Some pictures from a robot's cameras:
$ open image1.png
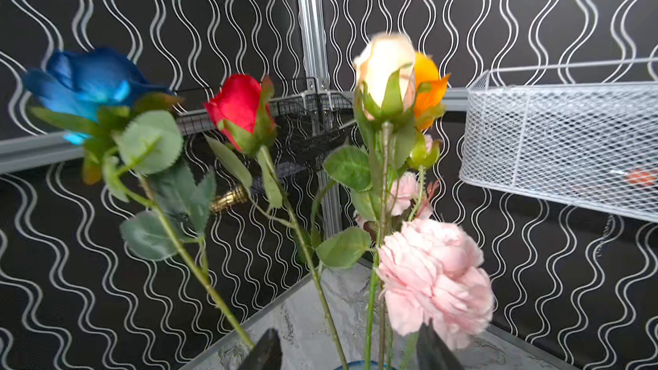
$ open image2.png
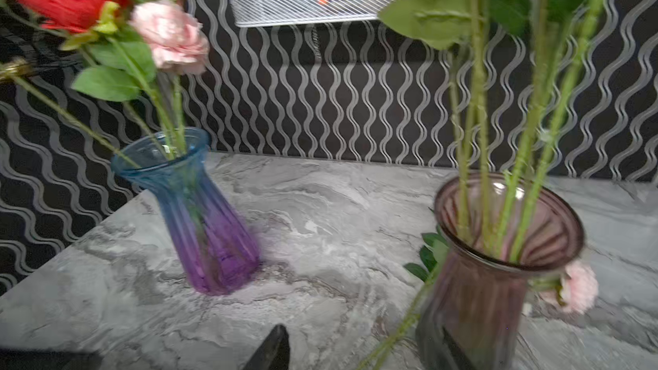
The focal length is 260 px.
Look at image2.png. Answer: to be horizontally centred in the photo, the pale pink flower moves right.
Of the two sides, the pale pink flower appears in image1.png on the right.
